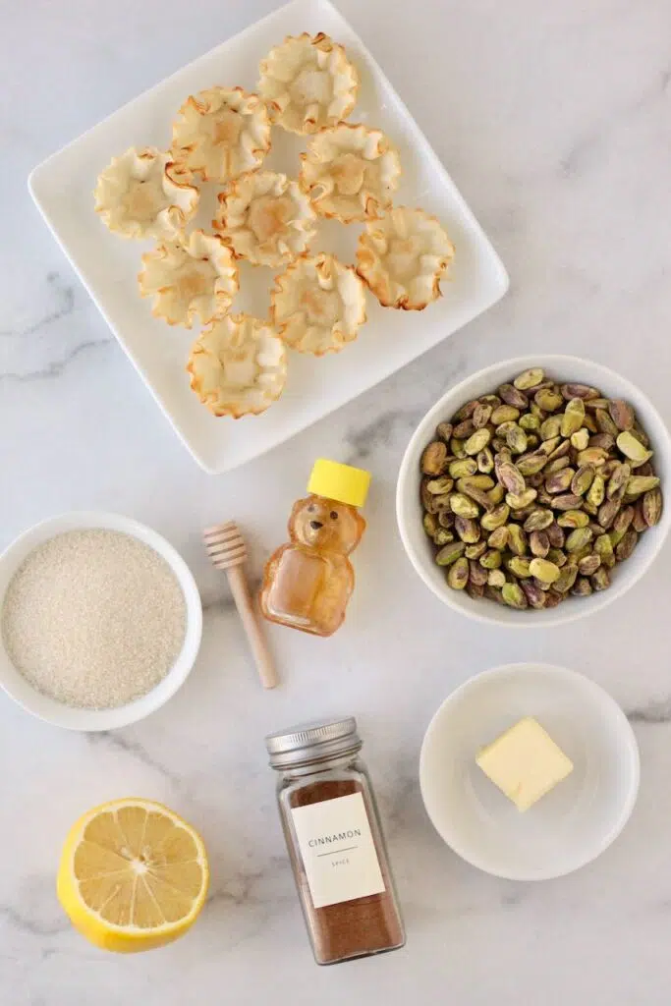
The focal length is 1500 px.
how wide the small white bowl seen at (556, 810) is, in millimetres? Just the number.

98

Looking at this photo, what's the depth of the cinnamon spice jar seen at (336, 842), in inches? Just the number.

25.7

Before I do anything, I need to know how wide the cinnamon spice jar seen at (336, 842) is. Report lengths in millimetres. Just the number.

41

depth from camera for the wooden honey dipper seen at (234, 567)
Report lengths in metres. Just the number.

0.690

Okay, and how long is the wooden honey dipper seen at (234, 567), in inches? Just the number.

3.1

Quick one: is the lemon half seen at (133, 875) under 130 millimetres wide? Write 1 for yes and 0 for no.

1

